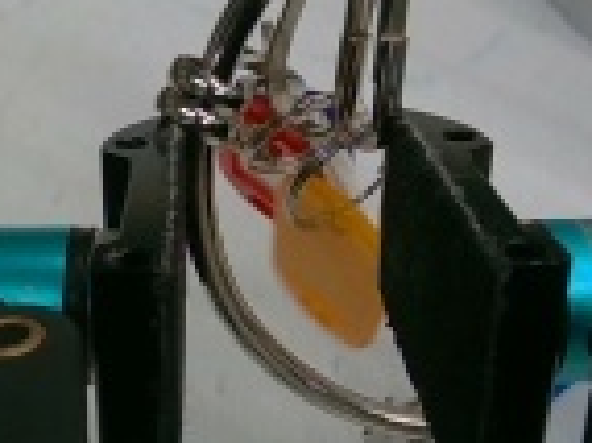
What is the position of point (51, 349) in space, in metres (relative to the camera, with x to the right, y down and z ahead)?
(-0.019, 0.010, 0.067)

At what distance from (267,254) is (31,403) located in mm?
173

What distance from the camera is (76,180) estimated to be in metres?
0.242

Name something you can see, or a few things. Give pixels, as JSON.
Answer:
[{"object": "orange tag", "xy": [324, 267]}]

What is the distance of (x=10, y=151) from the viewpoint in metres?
0.245

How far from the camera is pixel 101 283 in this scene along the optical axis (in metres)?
0.076

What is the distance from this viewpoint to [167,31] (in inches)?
10.28

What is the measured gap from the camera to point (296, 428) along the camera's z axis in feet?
0.717

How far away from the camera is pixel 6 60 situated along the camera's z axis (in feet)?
0.840

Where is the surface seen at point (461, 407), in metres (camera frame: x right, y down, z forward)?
(0.015, 0.017, 0.087)

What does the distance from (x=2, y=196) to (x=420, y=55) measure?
0.124 metres

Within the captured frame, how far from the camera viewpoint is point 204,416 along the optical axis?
219 millimetres

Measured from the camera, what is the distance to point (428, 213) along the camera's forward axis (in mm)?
95
